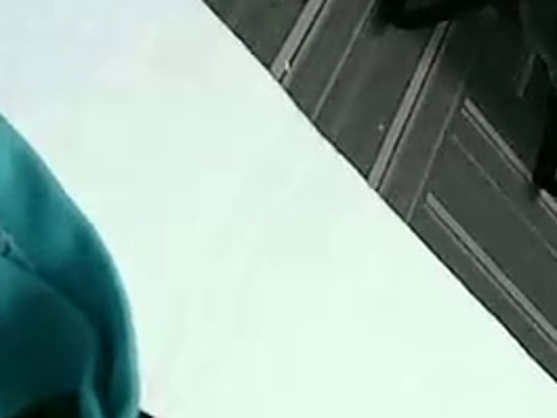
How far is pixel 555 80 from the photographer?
6.223ft

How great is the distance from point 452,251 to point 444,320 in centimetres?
119.7

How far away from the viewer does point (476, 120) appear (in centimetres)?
169.9

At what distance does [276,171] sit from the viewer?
0.346 m

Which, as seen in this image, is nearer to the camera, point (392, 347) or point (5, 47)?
point (5, 47)

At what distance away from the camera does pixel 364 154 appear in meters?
1.487

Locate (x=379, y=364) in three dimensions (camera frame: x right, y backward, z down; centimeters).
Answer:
(3.7, -35.4, 5.7)

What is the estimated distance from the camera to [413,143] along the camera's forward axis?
156.9 cm

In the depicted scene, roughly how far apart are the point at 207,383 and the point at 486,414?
13.8cm

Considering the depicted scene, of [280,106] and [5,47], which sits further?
[280,106]

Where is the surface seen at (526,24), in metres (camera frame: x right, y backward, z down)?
(0.454, -1.883, -0.340)

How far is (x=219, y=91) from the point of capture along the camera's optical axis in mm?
338

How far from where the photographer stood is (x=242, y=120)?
0.342 meters

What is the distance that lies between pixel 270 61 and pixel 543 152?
64.1 cm

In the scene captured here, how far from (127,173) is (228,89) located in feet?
0.192

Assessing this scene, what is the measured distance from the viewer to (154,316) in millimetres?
294

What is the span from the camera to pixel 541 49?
189.0 centimetres

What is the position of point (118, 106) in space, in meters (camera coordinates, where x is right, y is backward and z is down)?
(-0.052, -0.306, -0.033)

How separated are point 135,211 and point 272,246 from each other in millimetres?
57

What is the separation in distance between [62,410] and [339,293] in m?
0.229
